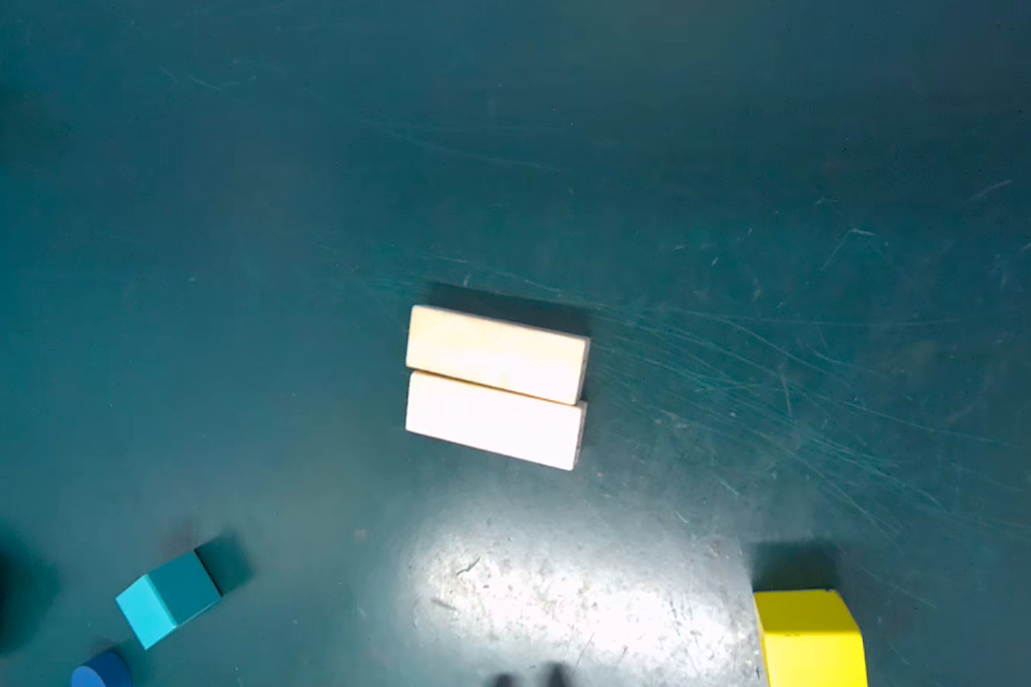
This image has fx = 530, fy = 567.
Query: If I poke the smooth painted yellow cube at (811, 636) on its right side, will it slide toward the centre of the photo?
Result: Yes
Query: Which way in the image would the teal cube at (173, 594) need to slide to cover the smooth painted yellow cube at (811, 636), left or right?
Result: Right
